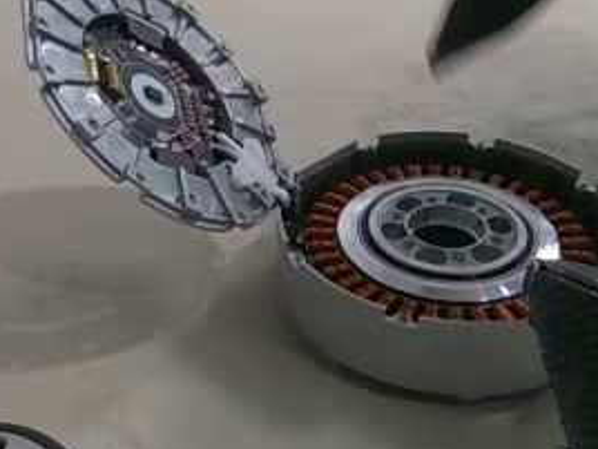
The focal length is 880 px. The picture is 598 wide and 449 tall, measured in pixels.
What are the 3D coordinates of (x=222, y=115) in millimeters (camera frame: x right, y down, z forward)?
(-21, -29, 235)

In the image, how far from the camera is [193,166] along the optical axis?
0.226 metres

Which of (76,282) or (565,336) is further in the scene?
(76,282)

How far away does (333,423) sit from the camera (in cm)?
21.5

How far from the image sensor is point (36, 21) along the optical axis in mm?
205

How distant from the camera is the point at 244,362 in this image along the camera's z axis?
0.756 ft

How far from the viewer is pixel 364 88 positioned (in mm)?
351

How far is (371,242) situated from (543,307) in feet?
0.429

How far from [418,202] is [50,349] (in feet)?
0.355

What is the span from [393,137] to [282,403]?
0.092 m

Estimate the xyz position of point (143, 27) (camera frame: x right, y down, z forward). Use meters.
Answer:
(-0.041, -0.052, 0.228)

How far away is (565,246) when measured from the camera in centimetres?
23.7

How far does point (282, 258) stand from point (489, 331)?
5.7cm

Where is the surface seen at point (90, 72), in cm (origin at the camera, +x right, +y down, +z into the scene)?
(-5.2, -3.8, 21.5)

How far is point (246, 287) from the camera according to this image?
25.5 cm

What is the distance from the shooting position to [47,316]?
0.796 ft

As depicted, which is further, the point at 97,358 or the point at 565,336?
the point at 97,358

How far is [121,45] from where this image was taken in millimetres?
225

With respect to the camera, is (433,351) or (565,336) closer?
(565,336)
